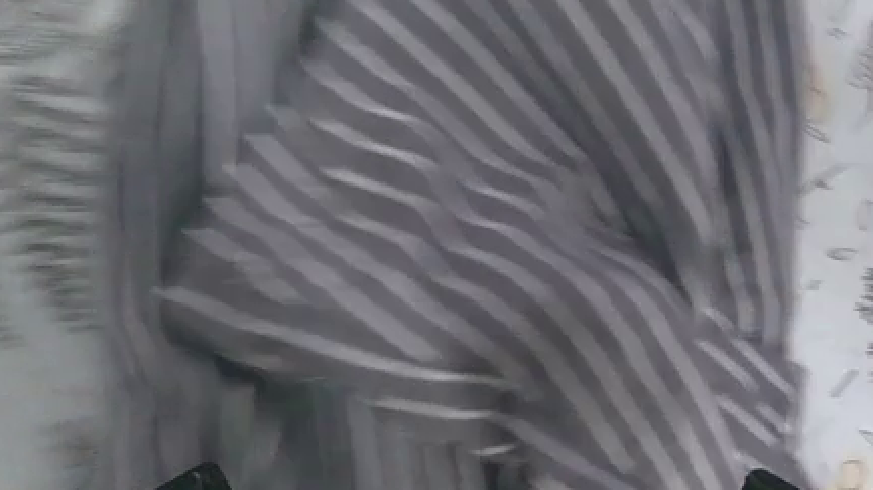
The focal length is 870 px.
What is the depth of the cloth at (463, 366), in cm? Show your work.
Real size ~ 13.6 cm
Edges: (163, 369), (786, 364)
Size in the image = sqrt((786 - 163)**2 + (369 - 364)**2) = 623 px
Depth = focal length * real size / size in the image = 870 * 13.6 / 623 = 19.0 cm
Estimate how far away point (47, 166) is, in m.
0.154
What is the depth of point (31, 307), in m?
0.154
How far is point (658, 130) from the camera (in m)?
0.186
